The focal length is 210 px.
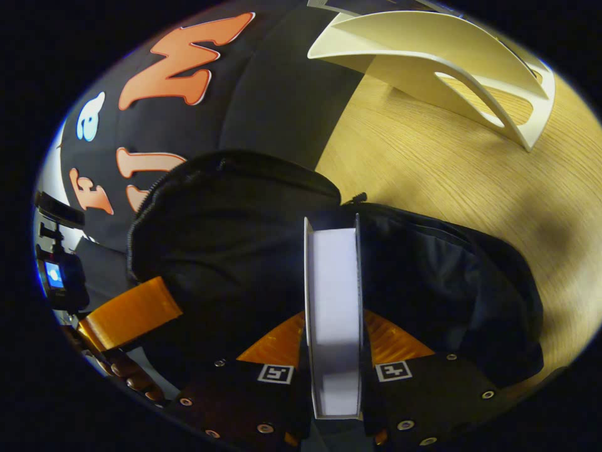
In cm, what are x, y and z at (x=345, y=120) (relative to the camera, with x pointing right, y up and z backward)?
(10.9, 32.2, -46.3)

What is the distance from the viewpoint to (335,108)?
47.0 centimetres

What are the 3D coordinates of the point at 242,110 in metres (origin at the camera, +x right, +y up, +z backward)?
(-0.161, 0.333, -0.422)

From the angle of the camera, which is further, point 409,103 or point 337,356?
point 409,103

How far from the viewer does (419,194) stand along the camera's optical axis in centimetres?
21.8

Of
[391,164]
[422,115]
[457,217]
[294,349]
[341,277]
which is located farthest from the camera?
[391,164]

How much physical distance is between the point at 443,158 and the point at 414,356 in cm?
22.6

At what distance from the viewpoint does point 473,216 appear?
139 millimetres

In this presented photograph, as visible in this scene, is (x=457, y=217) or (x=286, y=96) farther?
(x=286, y=96)

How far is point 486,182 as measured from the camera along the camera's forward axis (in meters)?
0.123

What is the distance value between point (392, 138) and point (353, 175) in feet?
0.434

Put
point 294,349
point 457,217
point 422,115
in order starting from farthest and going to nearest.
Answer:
point 422,115 → point 457,217 → point 294,349

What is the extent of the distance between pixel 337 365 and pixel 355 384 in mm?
22

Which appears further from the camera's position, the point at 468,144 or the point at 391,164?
the point at 391,164

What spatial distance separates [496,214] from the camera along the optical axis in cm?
11.3

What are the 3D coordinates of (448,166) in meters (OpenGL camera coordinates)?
(0.161, 0.078, -0.172)

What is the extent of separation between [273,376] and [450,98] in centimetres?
28.4

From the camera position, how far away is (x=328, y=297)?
118 millimetres

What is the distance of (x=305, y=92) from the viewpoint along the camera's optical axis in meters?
0.412

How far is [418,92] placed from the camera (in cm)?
17.6

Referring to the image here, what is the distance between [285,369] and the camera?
0.207ft

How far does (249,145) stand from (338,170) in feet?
0.875

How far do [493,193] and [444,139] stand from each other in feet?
0.339
